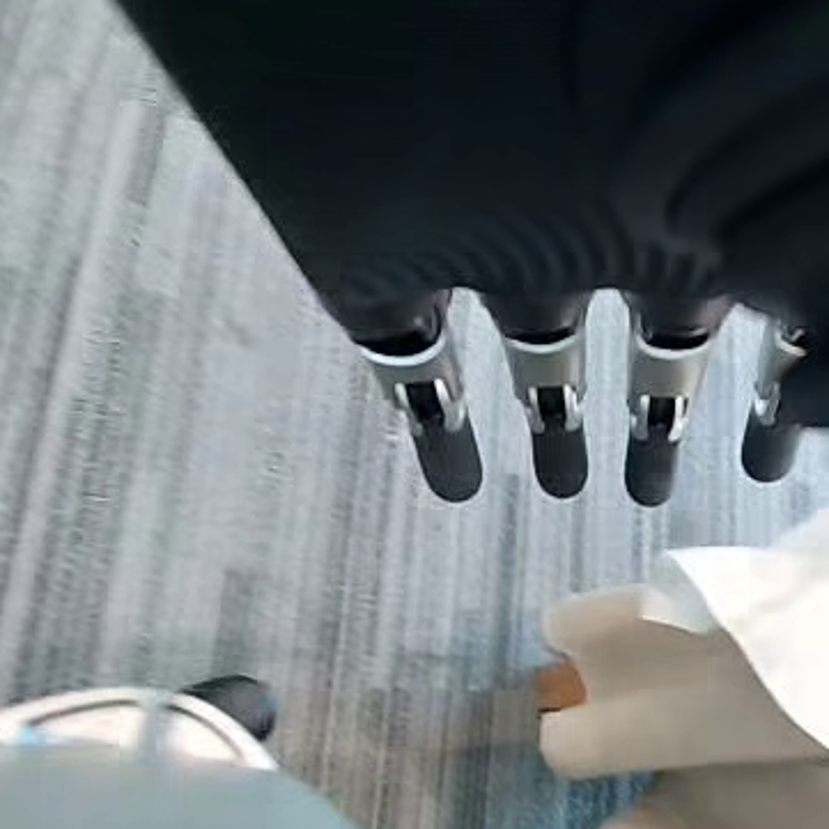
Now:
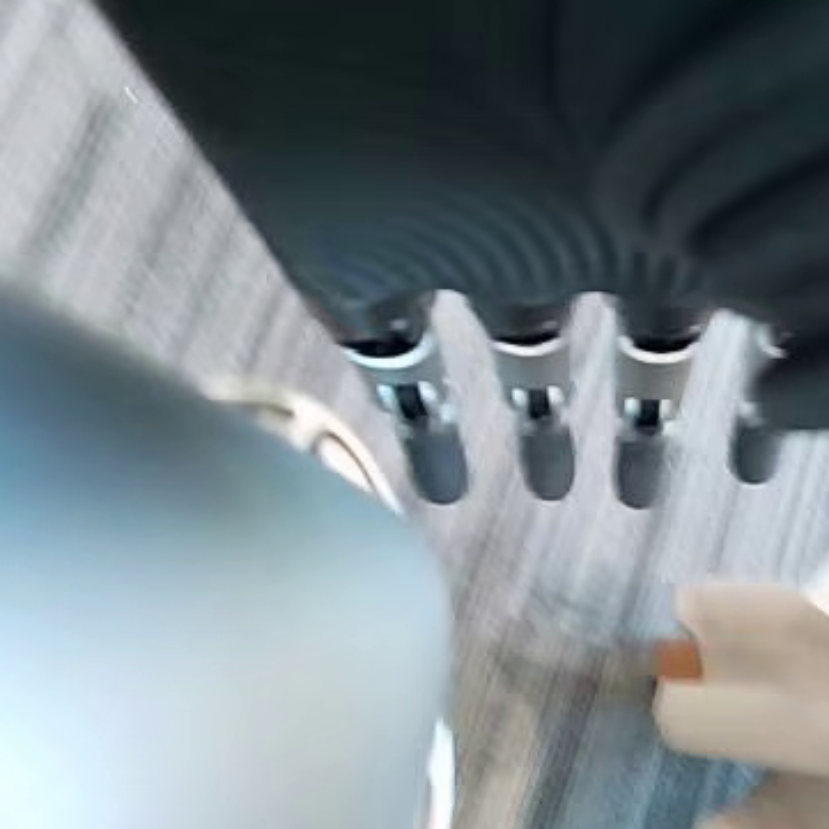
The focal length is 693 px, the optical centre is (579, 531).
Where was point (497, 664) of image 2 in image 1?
[379, 743]
